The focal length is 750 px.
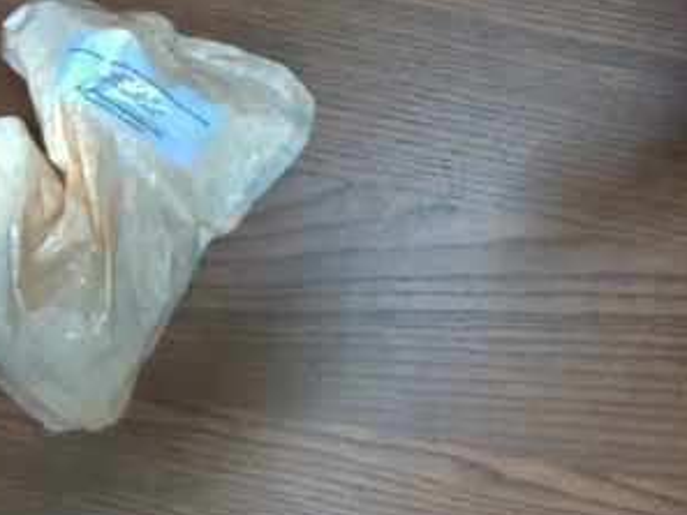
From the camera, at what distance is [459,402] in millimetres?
381

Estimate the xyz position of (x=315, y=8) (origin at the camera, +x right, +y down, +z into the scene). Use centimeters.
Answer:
(-1.4, -12.1, 37.1)

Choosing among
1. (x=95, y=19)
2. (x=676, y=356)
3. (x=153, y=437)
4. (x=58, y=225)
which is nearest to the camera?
(x=58, y=225)

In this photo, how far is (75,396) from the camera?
1.062ft

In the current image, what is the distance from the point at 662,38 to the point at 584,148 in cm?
6.8

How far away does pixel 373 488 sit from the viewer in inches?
14.83

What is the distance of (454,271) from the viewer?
0.380 m

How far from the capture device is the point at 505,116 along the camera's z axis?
15.02 inches

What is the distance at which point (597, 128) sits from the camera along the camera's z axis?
1.268 ft

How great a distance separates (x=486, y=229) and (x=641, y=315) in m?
0.092

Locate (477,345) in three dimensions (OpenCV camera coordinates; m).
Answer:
(0.067, 0.045, 0.381)

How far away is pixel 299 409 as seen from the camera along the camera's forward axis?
0.372 m

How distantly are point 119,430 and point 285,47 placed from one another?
0.205 m

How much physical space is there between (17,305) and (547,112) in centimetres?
26.4

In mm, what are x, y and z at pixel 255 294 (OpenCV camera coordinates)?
(-44, 19, 369)

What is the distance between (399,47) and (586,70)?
0.311ft

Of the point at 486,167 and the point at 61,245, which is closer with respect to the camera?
the point at 61,245

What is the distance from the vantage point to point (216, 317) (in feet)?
1.206

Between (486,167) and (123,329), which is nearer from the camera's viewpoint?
(123,329)

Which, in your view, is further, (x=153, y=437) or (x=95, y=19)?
(x=153, y=437)

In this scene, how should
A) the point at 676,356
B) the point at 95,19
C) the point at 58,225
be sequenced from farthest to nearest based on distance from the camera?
1. the point at 676,356
2. the point at 95,19
3. the point at 58,225

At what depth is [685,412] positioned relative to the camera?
1.291 feet

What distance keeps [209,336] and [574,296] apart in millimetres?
185
